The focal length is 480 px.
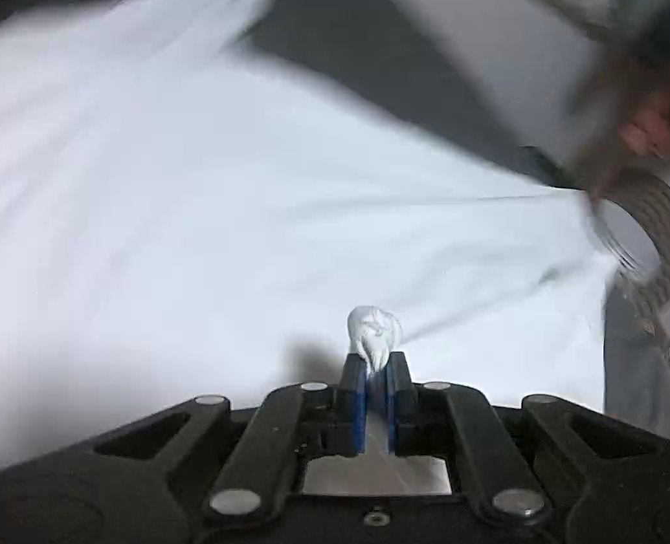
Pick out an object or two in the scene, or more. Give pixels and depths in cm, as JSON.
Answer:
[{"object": "white shirt", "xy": [214, 204], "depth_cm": 27.7}]

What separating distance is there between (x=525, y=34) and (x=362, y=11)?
62.6 centimetres

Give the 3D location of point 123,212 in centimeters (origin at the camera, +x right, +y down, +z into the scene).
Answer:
(-11.7, -3.1, 24.6)

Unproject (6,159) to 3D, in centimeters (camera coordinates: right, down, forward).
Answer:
(-19.2, -6.2, 22.7)

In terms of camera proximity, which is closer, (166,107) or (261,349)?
(261,349)

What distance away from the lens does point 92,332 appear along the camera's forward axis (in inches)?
7.83

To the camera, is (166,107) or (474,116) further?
(474,116)

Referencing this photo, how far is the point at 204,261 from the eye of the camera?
0.251 m

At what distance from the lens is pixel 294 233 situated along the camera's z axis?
0.291 m

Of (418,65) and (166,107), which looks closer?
(166,107)

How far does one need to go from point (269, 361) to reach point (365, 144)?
0.220 meters

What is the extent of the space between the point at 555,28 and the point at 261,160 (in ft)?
3.549

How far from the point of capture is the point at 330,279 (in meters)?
0.281

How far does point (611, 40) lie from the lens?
1.038 m

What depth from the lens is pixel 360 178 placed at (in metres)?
0.353

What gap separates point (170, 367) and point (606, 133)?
1649 mm

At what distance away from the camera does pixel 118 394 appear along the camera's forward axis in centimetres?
18.8

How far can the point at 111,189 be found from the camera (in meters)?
0.251
